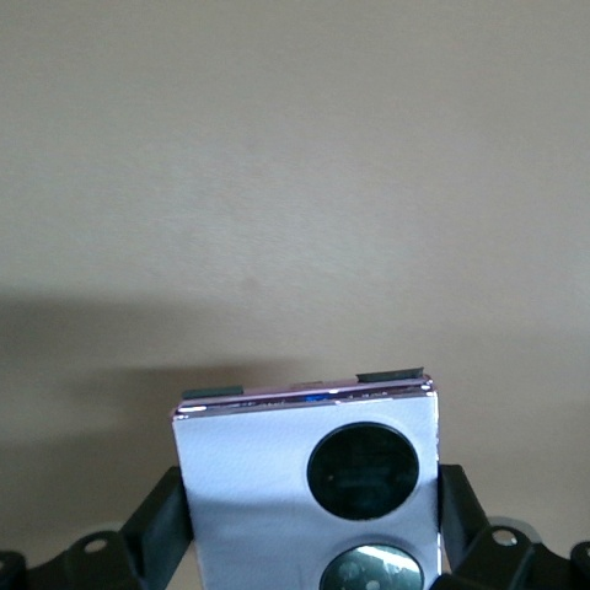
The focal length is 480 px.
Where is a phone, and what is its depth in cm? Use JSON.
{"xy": [310, 478], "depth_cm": 13.6}
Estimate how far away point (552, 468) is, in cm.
29.6
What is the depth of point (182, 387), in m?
0.22
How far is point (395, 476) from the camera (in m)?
0.14
